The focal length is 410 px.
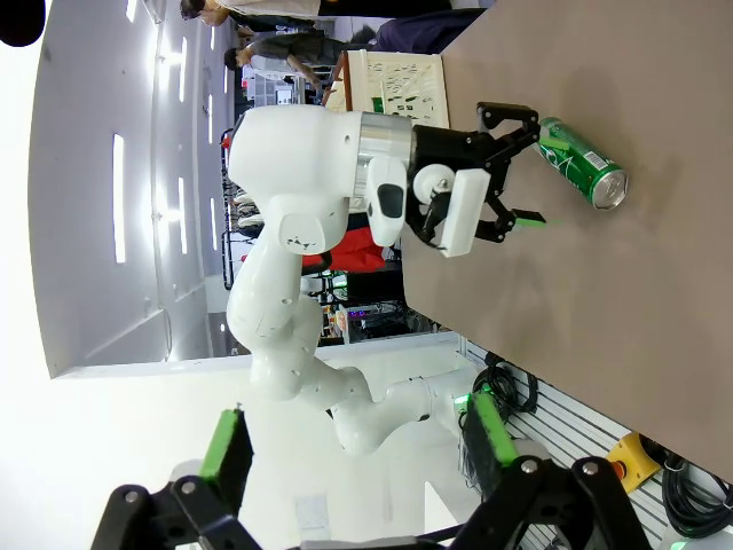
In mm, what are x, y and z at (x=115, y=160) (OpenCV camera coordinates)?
(-2109, -1023, 2902)

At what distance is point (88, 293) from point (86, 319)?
181 mm

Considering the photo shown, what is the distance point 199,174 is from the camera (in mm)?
5551

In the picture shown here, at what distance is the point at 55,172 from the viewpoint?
191.9 cm

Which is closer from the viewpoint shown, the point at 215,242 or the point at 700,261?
the point at 700,261

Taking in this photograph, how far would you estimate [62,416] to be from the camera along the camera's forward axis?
1762mm

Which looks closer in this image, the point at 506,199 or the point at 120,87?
the point at 506,199

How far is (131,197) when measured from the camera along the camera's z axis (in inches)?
131.88

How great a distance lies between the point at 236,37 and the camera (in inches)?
250.56

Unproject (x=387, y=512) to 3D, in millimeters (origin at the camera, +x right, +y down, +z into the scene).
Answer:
(114, 1285, 2071)

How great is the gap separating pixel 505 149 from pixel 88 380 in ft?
7.331

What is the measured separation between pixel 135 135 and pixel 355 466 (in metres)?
3.494

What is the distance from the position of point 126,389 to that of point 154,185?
2.875 meters

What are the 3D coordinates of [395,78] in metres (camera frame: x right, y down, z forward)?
(0.055, -0.400, 0.739)

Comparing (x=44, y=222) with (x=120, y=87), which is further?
(x=120, y=87)

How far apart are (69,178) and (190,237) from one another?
10.879 feet

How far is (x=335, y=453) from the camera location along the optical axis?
78.75 inches

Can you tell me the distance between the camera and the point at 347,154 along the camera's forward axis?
366mm

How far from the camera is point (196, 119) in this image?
520.3 centimetres

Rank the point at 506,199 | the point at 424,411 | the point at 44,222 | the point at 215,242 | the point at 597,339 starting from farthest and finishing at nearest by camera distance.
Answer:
1. the point at 215,242
2. the point at 44,222
3. the point at 424,411
4. the point at 506,199
5. the point at 597,339

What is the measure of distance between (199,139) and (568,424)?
235.66 inches

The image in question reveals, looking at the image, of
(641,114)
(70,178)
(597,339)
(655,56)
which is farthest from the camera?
(70,178)

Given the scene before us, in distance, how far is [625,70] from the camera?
0.332 m
